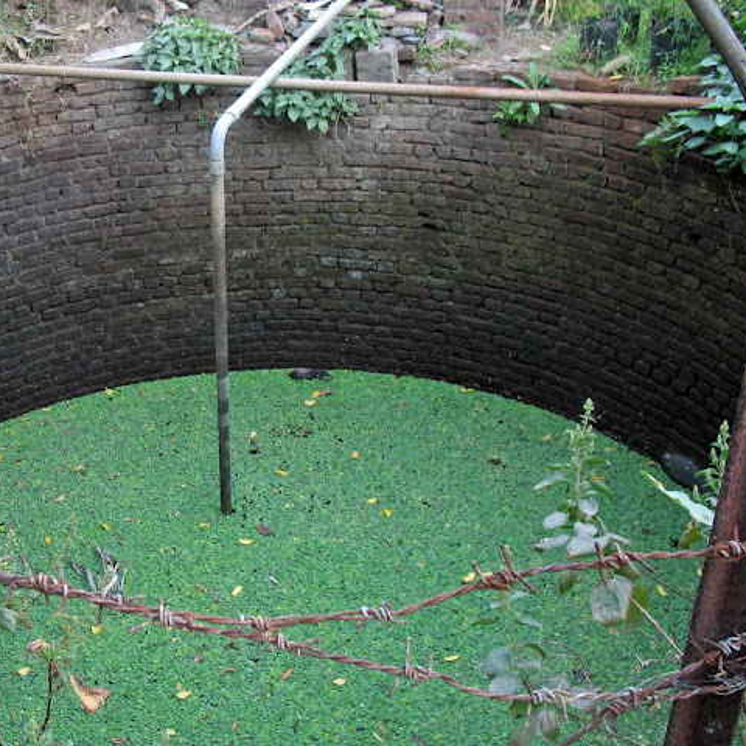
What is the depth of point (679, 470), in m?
4.633
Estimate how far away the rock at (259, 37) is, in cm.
507.8
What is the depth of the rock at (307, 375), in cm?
553.1
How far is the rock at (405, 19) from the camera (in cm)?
514.5
